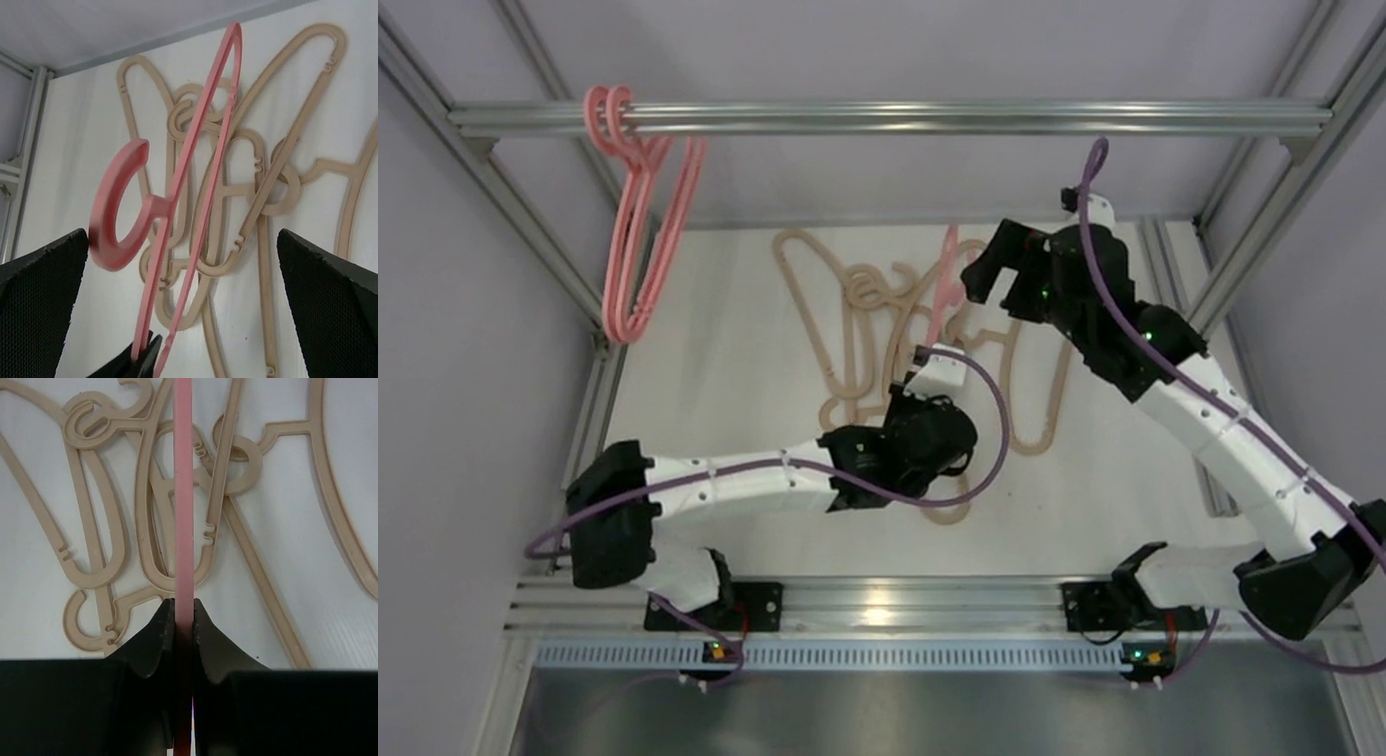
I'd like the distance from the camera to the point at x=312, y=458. Estimated at 352 mm.
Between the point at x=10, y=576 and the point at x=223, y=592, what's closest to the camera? It looks like the point at x=223, y=592 is nearer.
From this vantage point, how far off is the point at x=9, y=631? That's 356 mm.
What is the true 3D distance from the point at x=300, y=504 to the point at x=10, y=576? Somewhere around 357 mm.
